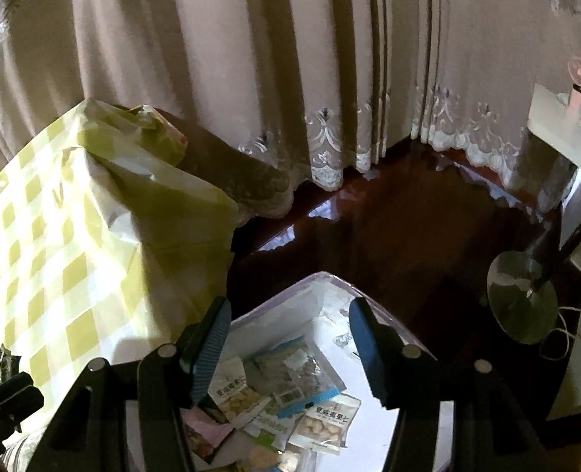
camera to point (451, 159) longer than camera to point (488, 197)?
(A) No
(B) Yes
(B)
Estimate how far from the lens point (247, 92) is.
(A) 124.7 centimetres
(B) 86.1 centimetres
(C) 180.5 centimetres
(D) 59.5 centimetres
(D)
Say the depth of point (274, 439).
(A) 84.6 centimetres
(B) 160.8 centimetres
(C) 23.4 centimetres
(D) 44.5 centimetres
(C)
